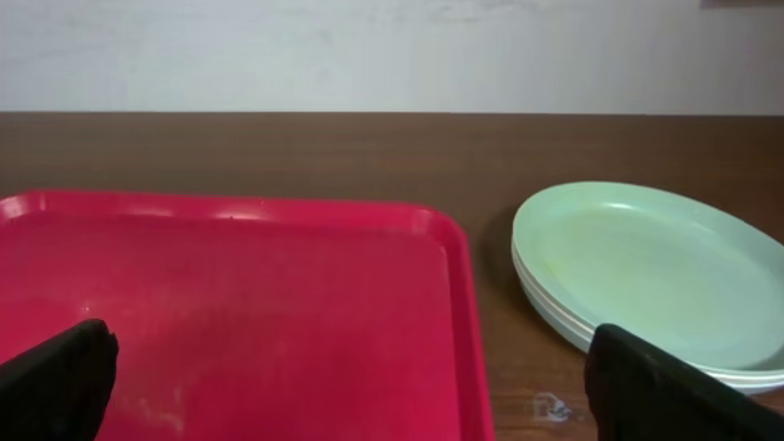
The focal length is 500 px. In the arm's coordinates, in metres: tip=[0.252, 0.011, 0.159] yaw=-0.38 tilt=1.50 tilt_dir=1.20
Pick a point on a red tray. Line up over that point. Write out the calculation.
Red tray: at (285, 307)
Where the gripper would land: below the image
Gap right in the image ≈ -0.049 m
Gap up in the image ≈ 0.183 m
Image right, in the arm's axes = (cos(yaw), sin(yaw)) = (cos(-0.38), sin(-0.38)) = (0.929, -0.371)
Image up, in the arm's axes = (-sin(yaw), cos(yaw)) = (0.371, 0.929)
Move = gap right * image right + gap up * image up = -0.049 * (0.929, -0.371) + 0.183 * (0.371, 0.929) = (0.022, 0.188) m
Goal = tip + move = (0.252, 0.011) + (0.022, 0.188) = (0.274, 0.199) m
Length of the move = sqrt(0.022^2 + 0.188^2) = 0.189 m
Lined up already (within 0.02 m)? 0.189 >= 0.02, so no
